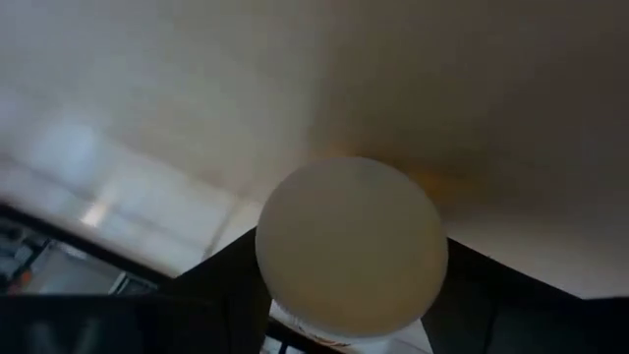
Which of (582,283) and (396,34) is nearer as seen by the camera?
(396,34)

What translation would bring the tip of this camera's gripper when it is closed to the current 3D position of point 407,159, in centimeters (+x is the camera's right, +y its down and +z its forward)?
(1.5, -2.5, -2.3)

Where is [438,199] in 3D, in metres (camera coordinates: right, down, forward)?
(0.037, 0.006, 0.095)

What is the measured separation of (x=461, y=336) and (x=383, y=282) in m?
0.023

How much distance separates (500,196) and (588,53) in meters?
0.042

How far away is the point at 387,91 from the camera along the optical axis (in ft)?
0.234

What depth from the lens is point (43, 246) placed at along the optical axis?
324.2 cm

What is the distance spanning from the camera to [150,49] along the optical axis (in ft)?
0.286

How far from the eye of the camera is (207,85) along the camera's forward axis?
0.091 m

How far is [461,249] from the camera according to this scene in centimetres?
8.0

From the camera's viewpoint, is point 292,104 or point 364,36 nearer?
point 364,36

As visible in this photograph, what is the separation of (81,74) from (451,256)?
0.430 feet

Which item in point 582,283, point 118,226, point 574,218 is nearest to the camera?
point 574,218

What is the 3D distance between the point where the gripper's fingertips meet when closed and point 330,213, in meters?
0.037

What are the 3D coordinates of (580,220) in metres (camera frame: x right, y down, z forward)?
(0.069, 0.011, 0.082)

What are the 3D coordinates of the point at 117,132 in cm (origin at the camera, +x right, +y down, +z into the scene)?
(-8.5, -2.0, 13.5)

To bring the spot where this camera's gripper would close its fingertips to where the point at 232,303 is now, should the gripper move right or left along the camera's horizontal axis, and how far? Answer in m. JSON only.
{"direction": "left", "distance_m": 0.026}

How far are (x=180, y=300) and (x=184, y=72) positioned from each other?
0.068 m

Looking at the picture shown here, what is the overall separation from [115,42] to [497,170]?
109 mm

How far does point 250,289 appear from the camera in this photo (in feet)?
0.230

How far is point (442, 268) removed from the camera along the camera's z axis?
71mm

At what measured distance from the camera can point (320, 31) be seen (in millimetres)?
65

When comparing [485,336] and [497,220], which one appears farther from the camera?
[497,220]

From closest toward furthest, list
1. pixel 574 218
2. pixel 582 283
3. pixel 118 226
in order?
pixel 574 218 < pixel 582 283 < pixel 118 226

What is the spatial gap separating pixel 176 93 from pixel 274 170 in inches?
1.60

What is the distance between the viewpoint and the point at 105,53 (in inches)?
3.76

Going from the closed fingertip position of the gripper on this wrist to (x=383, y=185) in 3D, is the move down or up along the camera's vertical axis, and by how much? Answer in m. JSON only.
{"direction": "up", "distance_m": 0.018}
